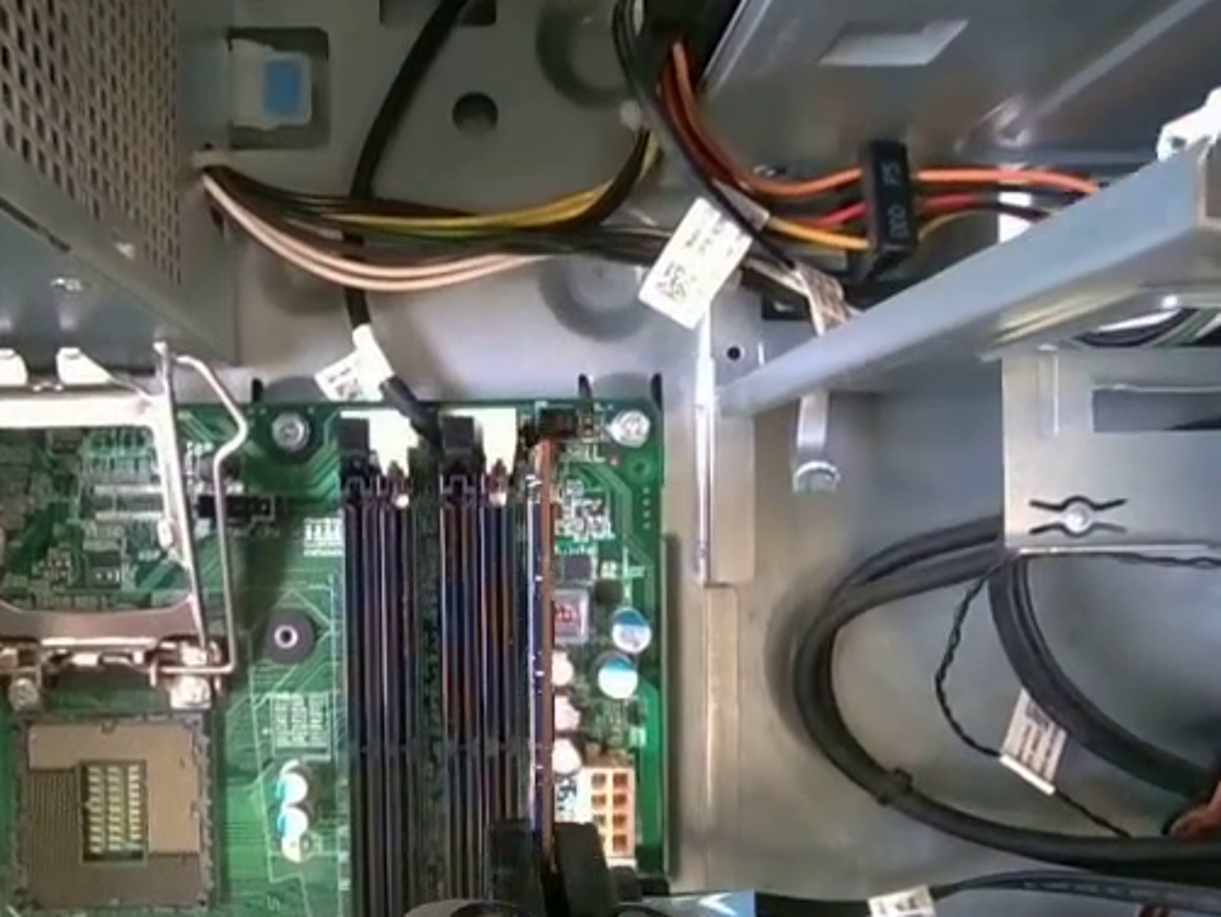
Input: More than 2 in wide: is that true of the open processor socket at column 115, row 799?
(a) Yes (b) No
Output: (b)
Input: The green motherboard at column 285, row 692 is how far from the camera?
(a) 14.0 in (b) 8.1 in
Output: (b)
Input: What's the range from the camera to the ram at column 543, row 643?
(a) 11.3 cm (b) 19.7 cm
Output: (b)
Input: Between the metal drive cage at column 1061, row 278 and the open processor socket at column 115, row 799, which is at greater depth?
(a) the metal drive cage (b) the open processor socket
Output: (b)
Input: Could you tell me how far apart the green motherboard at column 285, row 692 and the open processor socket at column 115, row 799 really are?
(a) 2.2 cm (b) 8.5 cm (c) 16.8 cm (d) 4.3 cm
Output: (d)
